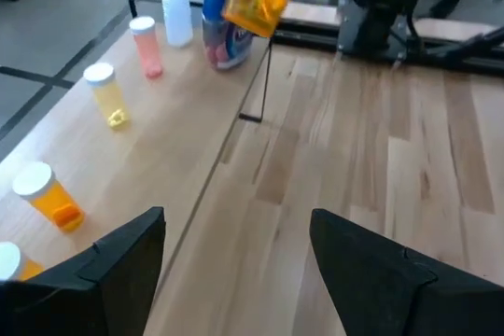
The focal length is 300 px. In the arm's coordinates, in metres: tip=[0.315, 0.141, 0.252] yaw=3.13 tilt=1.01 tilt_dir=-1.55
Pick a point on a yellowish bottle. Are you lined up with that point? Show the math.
Yellowish bottle: pixel (105, 93)
Where the gripper would land if it went straight down: below the image
Offset right in the image ≈ -0.117 m
Offset up in the image ≈ 0.174 m
Image right, in the arm's axes = (cos(yaw), sin(yaw)) = (cos(3.13), sin(3.13)) = (-1.000, 0.012)
Image up, in the arm's axes = (-sin(yaw), cos(yaw)) = (-0.012, -1.000)
Move = offset right * image right + offset up * image up = -0.117 * (-1.000, 0.012) + 0.174 * (-0.012, -1.000) = (0.115, -0.175) m
New position = tip + move = (0.315, 0.141) + (0.115, -0.175) = (0.430, -0.034) m
Distance to move = sqrt(0.115^2 + (-0.175)^2) = 0.209 m
Lined up (within 0.02 m)? 0.209 >= 0.02, so no
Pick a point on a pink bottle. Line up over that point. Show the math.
Pink bottle: pixel (146, 44)
Where the gripper would land if it went straight down: below the image
Offset right in the image ≈ -0.091 m
Offset up in the image ≈ 0.254 m
Image right, in the arm's axes = (cos(yaw), sin(yaw)) = (cos(3.13), sin(3.13)) = (-1.000, 0.012)
Image up, in the arm's axes = (-sin(yaw), cos(yaw)) = (-0.012, -1.000)
Move = offset right * image right + offset up * image up = -0.091 * (-1.000, 0.012) + 0.254 * (-0.012, -1.000) = (0.088, -0.255) m
New position = tip + move = (0.315, 0.141) + (0.088, -0.255) = (0.403, -0.114) m
Distance to move = sqrt(0.088^2 + (-0.255)^2) = 0.270 m
Lined up before moving (within 0.02 m)? 0.270 >= 0.02, so no
